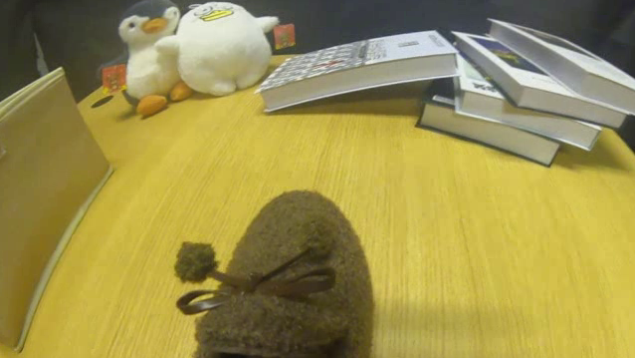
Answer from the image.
Prompt: Which is farther away in this picture, the point at (177, 253) or the round white plush duck near (218, 47)?
(A) the point at (177, 253)
(B) the round white plush duck near (218, 47)
Response: B

Prompt: How much distance separates the camera from the point at (210, 57)?
(A) 0.10 m
(B) 0.44 m
(C) 0.21 m
(D) 0.05 m
Response: B

Prompt: How far does the light wooden tabletop near (503, 282) lie from the point of view of this shot?
(A) 0.20 m
(B) 0.06 m
(C) 0.03 m
(D) 0.11 m
Response: A

Prompt: Does the point at (315, 154) sit beyond the 0.2 m mark from the camera?
(A) No
(B) Yes
Response: B

Prompt: Between the light wooden tabletop near (503, 282) and the point at (359, 230), how far is it?
(A) 0.12 m
(B) 0.06 m
Response: A

Prompt: Along the optical axis, what's the offset from the point at (556, 289) to the point at (350, 169)?
(A) 0.37 m
(B) 0.63 m
(C) 0.12 m
(D) 0.21 m
Response: C

